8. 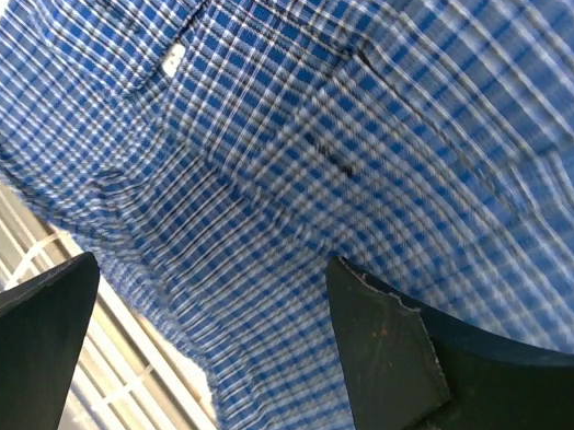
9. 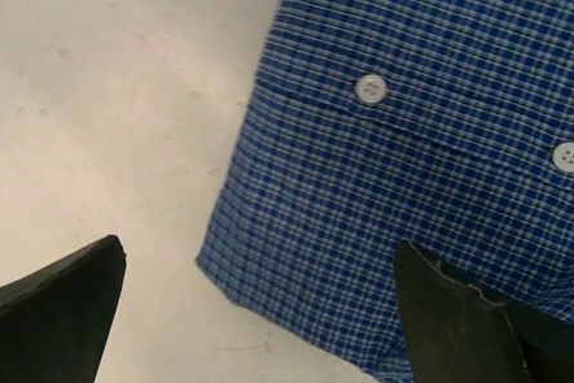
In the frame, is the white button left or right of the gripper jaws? right
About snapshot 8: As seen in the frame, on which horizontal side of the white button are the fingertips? right
